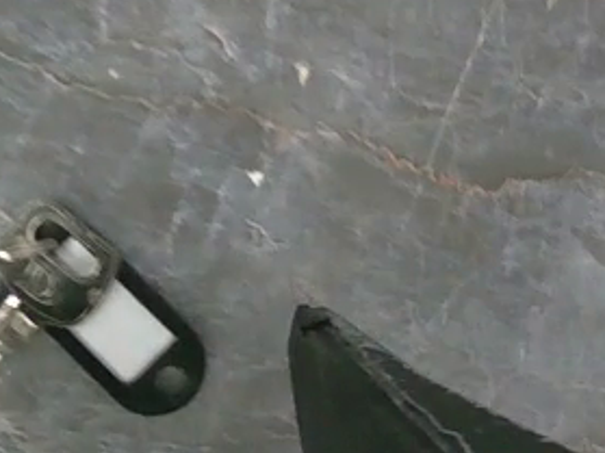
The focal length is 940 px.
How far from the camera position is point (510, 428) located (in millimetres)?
103

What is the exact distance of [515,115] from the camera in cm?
21.4

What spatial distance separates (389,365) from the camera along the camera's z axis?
12.1 centimetres

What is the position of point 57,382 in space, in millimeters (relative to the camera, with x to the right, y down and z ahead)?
(-50, 32, 188)

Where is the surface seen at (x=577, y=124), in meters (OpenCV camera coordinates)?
(0.058, -0.022, 0.218)

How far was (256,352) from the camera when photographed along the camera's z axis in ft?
0.65

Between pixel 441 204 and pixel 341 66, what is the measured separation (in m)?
0.04

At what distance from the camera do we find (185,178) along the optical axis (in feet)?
0.64

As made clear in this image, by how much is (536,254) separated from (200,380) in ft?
0.26

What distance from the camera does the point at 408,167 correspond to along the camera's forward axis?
208 mm

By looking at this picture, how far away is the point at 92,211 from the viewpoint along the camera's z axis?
18.9 cm

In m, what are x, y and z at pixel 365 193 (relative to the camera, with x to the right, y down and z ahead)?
(0.012, -0.007, 0.205)

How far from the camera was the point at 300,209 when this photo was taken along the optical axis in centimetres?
20.1

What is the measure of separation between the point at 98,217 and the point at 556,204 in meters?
0.10

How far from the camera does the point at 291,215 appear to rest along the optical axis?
0.659ft

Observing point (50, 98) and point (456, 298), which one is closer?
point (50, 98)

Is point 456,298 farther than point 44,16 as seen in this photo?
Yes

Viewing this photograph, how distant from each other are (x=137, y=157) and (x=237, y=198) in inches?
0.89

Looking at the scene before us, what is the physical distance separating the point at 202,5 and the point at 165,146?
1.20 inches

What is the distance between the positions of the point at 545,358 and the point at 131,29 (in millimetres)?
114
